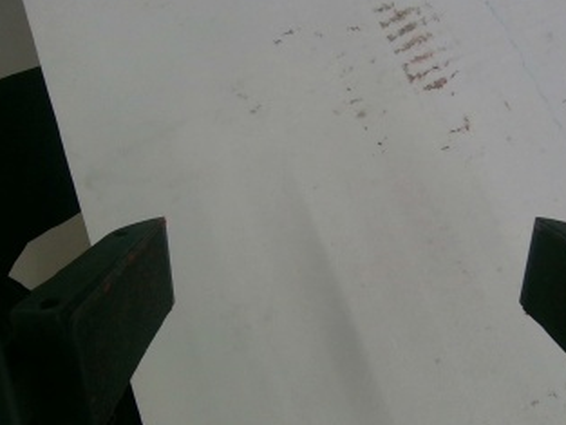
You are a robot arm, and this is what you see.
From where the picture was taken, the white sheet at column 306, row 176 is about 24.2 centimetres away.
The estimated depth of the point at column 353, row 120 from the camera is 24.8 centimetres.
The point at column 320, row 145 has a depth from the camera of 24.6 centimetres.
Looking through the camera, the point at column 217, row 248 is about 23.7 centimetres away.
The depth of the point at column 395, row 254 is 22.9 centimetres.
